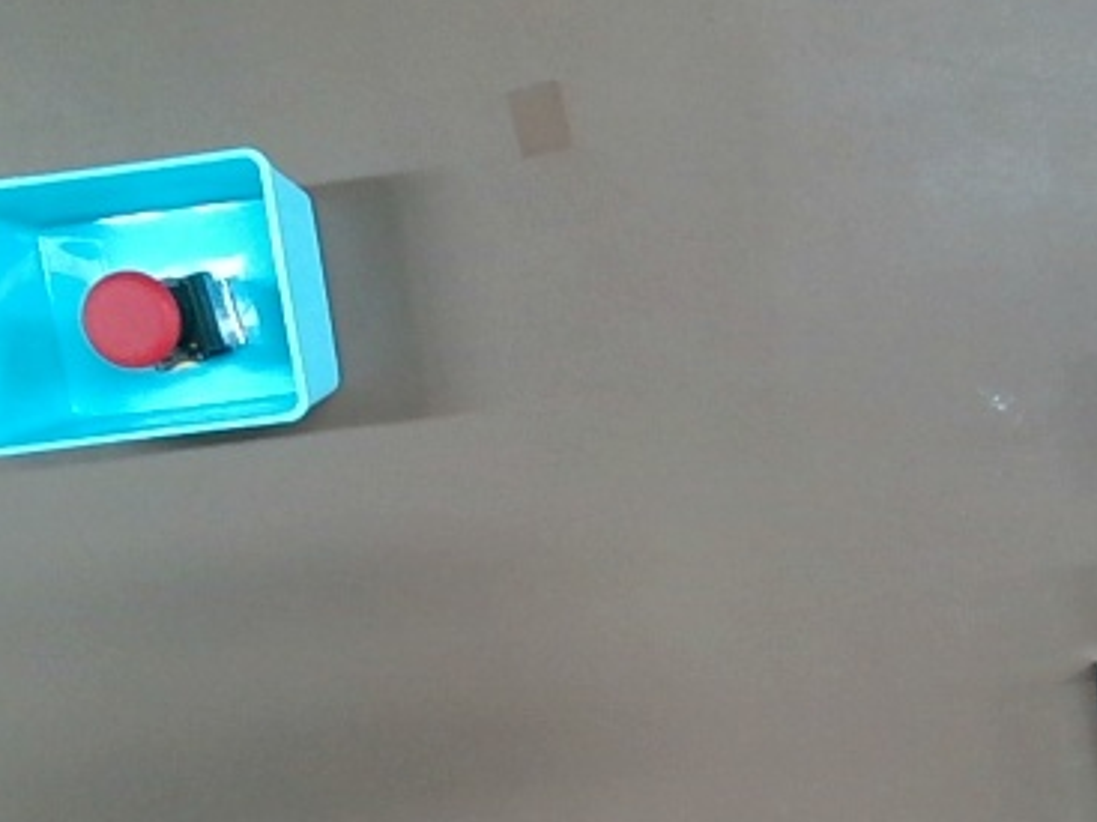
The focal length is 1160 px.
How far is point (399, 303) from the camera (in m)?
0.53
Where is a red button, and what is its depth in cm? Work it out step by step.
Position in the image: (133, 318)
Endpoints: (133, 270), (133, 366)
Span in pixels = 366 − 270 = 96 px
Physical span ≈ 3.8 cm
Distance from the camera = focal length × physical span / span in pixels = 1160 × 3.8 / 96 = 45.9 cm
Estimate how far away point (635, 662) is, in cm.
56.2
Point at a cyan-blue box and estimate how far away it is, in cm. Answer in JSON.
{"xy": [19, 249], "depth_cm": 51.3}
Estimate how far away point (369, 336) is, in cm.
53.6
